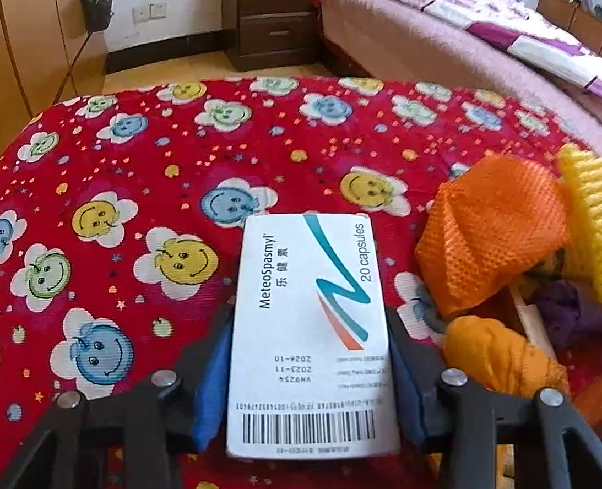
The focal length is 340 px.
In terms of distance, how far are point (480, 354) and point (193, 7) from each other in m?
1.87

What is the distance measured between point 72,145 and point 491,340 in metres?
0.27

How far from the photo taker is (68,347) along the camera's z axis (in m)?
0.11

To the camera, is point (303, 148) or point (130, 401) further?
point (303, 148)

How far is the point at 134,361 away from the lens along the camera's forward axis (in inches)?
4.52

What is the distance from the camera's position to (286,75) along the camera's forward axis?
1444mm

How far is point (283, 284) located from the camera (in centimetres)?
11.2

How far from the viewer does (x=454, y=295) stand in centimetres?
12.7

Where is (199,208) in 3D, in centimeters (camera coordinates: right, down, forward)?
(-5.1, -1.7, 16.5)

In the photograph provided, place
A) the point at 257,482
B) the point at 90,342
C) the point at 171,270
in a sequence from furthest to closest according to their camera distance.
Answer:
the point at 171,270
the point at 90,342
the point at 257,482

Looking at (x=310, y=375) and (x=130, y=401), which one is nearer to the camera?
(x=130, y=401)

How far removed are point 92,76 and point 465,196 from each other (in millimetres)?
1470

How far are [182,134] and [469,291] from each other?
0.19m

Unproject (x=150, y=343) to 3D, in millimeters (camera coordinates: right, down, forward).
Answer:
(-59, 39, 120)

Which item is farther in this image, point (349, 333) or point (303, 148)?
point (303, 148)

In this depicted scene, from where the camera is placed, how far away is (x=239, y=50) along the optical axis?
1.36 m

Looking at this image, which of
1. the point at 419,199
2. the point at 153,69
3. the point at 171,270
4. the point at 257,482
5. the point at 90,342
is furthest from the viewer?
the point at 153,69

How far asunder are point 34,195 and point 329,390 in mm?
201

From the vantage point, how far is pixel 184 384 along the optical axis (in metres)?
0.08

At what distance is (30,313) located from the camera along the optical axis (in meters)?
0.12

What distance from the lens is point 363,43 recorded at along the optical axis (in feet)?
3.73

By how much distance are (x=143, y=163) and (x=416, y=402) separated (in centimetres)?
18.6

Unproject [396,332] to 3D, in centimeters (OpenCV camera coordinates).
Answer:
(3.0, 2.8, 10.1)
